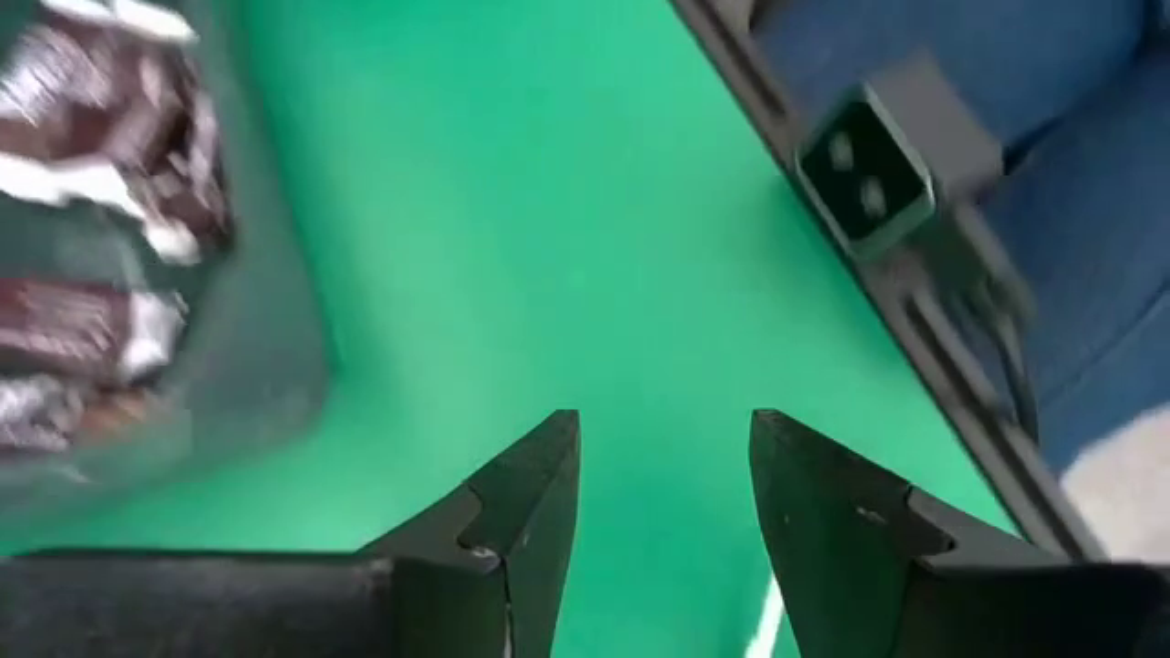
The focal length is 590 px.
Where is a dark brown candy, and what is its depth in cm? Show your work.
Pixel: (83, 331)
Edges: (86, 379), (93, 286)
Size in the image = sqrt((93 - 86)^2 + (379 - 286)^2) = 93 px
True size: about 2.8 cm
Depth = focal length * true size / size in the image = 590 * 2.8 / 93 = 17.8 cm
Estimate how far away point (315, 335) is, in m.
0.19
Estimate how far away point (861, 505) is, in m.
0.07
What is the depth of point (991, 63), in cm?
38.1
